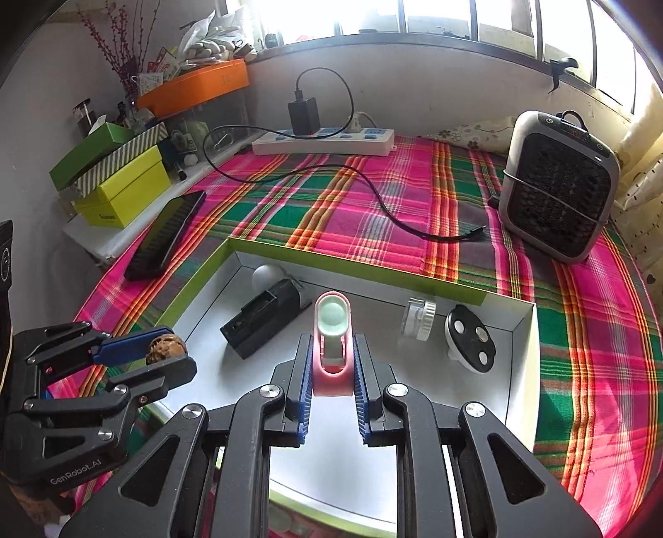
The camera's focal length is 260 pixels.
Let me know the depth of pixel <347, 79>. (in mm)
404 mm.

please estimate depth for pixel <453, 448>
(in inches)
2.4 in.

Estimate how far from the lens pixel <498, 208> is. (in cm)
24.1 cm.

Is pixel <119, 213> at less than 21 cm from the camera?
Nope.

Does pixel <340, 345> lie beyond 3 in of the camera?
Yep.

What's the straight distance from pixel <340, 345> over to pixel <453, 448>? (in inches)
2.6 in.

